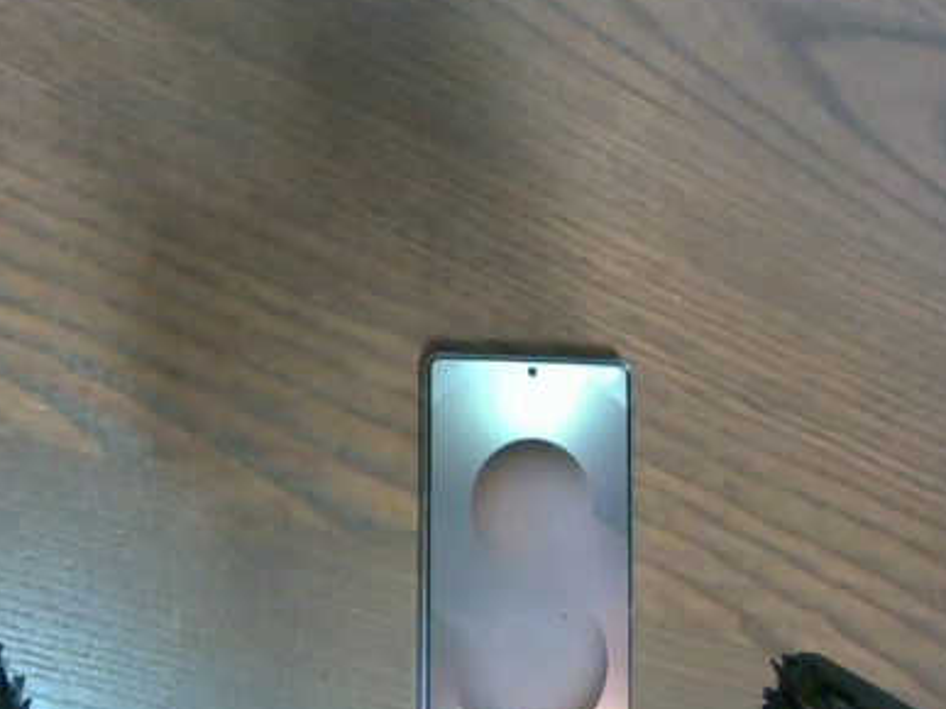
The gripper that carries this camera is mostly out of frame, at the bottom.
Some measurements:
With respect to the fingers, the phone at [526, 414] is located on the right.
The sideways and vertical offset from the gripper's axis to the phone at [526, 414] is 5.2 cm to the right and 4.5 cm down.
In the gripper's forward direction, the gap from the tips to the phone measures 17.6 cm.
